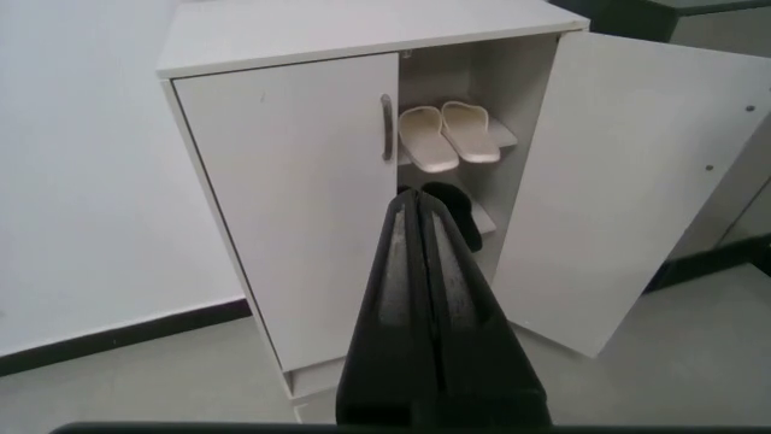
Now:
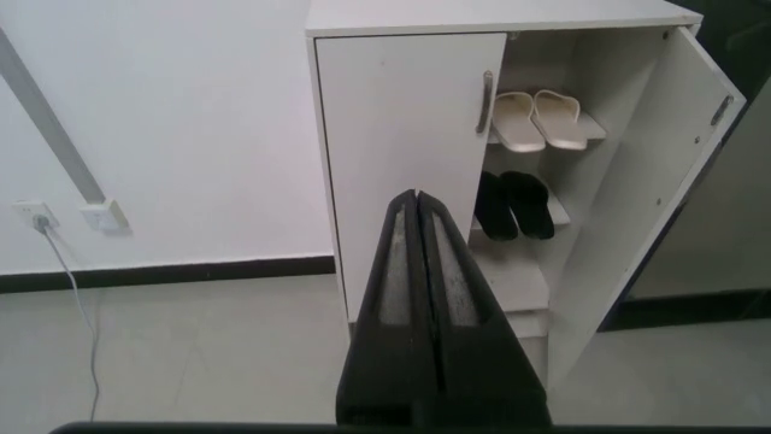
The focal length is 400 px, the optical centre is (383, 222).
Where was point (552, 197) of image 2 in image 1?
[475, 205]
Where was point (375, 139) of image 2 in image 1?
[271, 181]
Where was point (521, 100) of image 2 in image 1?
[428, 114]
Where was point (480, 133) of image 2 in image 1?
[387, 160]
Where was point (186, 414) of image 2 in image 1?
out of view
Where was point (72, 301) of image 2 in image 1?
out of view
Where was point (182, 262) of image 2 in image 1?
[78, 333]
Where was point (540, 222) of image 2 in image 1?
[467, 234]
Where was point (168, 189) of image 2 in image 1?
[41, 256]
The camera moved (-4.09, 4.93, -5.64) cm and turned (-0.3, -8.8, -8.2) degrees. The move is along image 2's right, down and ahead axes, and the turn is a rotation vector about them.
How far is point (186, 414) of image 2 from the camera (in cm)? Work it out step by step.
Same point in image 1: out of view, so can't triangulate
Estimated depth: about 84.2 cm
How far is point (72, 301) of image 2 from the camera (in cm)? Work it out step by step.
Same point in image 1: out of view, so can't triangulate
Estimated depth: about 105.9 cm
